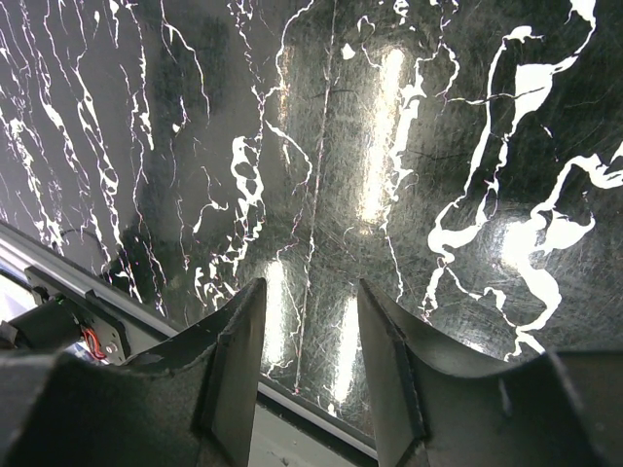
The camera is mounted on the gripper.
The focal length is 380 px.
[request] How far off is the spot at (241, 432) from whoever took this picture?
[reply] Around 0.099 m
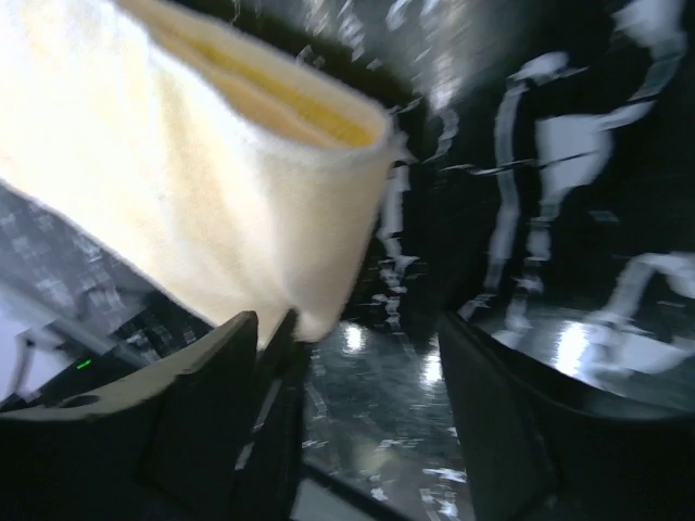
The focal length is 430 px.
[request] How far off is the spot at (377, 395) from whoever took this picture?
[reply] Around 0.207 m
